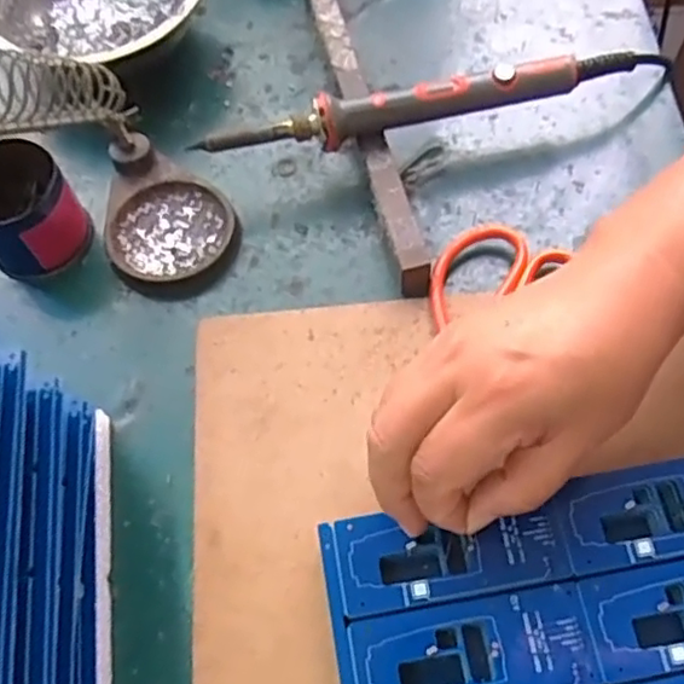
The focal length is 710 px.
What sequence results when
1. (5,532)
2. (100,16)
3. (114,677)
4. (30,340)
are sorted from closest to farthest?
(5,532) → (114,677) → (30,340) → (100,16)

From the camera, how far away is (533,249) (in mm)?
364

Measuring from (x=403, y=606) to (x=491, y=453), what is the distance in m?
0.076

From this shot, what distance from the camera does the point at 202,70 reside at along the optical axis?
1.469 ft

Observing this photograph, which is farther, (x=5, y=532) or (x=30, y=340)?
(x=30, y=340)

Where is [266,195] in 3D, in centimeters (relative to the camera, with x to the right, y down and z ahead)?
(-3.9, -7.5, 39.8)

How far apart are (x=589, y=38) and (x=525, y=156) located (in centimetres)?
9.2

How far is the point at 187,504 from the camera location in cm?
31.2

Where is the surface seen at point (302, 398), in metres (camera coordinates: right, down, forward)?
(-0.017, 0.029, 0.333)

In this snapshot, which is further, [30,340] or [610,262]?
[30,340]

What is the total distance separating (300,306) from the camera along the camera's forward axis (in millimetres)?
359

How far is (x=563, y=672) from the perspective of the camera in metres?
0.243

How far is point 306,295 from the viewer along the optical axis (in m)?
0.362

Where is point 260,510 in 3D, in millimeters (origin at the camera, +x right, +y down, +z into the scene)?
(-35, 76, 307)

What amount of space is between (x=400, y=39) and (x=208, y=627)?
1.132 ft

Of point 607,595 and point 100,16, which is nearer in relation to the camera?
point 607,595

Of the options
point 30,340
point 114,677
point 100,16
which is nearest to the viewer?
point 114,677

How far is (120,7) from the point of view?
17.80 inches

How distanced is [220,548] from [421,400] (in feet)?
0.388

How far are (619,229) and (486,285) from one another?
0.319ft

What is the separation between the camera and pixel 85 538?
0.968 feet

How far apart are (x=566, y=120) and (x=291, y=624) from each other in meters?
0.308

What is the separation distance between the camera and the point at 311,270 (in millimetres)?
370
